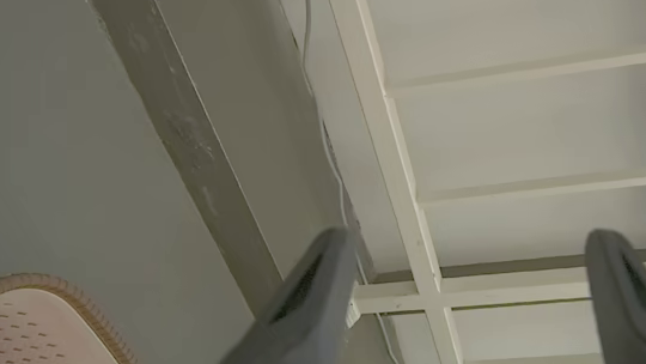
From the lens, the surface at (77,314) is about 0.463 m away.
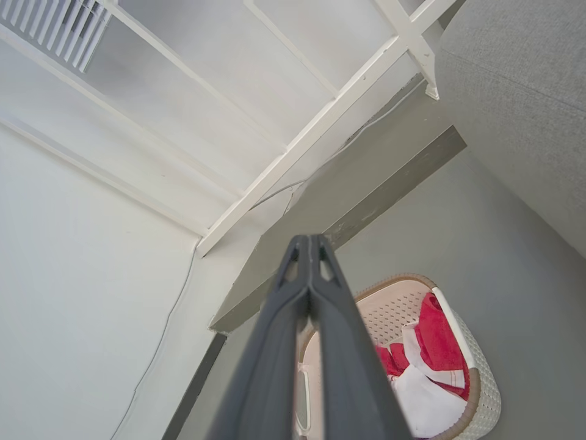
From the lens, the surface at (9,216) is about 0.735 m away.
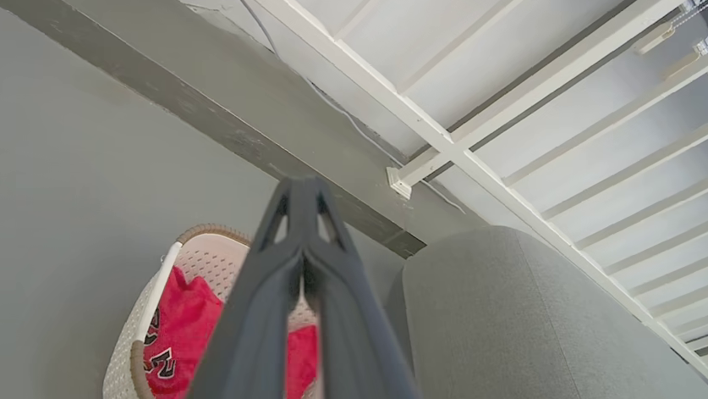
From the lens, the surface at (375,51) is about 1.057 m away.
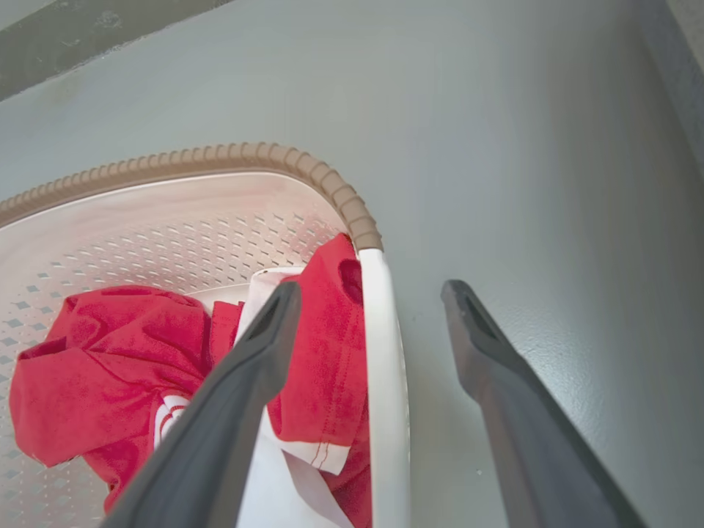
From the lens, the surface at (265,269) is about 0.236 m away.
